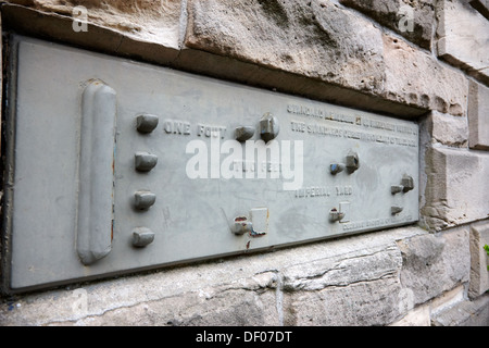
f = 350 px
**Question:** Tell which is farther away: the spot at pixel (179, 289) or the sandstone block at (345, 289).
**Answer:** The sandstone block at (345, 289)

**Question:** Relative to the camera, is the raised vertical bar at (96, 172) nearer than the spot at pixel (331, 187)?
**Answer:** Yes

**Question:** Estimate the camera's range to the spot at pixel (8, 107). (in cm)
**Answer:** 67.3 cm

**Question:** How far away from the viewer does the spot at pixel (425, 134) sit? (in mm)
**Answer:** 1480 mm

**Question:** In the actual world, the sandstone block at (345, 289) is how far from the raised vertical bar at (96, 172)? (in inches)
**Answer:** 31.6 in

